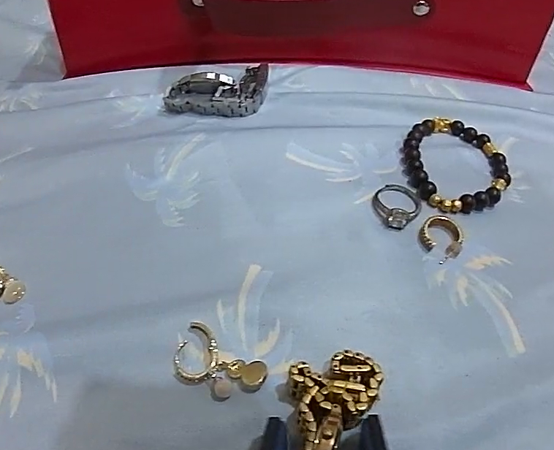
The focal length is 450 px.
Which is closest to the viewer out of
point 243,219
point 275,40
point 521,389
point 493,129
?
point 521,389

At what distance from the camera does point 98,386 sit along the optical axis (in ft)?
0.423

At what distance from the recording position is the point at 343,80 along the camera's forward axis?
10.05 inches

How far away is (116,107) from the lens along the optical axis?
23.7 centimetres

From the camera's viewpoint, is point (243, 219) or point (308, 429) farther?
point (243, 219)

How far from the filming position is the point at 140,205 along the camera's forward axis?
0.184 meters

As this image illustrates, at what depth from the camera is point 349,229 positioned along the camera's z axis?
6.88 inches

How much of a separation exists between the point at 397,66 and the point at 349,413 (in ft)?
0.754

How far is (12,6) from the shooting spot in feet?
1.258

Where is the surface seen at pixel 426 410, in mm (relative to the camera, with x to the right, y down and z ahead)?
(46, 56, 124)

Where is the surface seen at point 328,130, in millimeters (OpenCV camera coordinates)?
(25, -48, 220)

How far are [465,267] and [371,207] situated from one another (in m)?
0.046

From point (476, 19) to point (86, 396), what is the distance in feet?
0.949

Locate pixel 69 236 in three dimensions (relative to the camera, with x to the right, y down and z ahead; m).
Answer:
(-0.086, 0.002, 0.173)

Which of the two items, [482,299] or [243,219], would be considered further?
[243,219]

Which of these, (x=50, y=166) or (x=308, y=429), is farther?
(x=50, y=166)

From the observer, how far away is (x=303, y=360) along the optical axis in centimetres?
13.6

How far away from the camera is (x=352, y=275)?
0.160 meters

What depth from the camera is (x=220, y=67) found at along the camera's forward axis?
0.843ft

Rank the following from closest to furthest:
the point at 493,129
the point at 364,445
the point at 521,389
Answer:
the point at 364,445
the point at 521,389
the point at 493,129

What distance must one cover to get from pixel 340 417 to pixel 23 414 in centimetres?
10.2

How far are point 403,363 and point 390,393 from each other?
12 millimetres

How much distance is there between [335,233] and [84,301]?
0.321ft
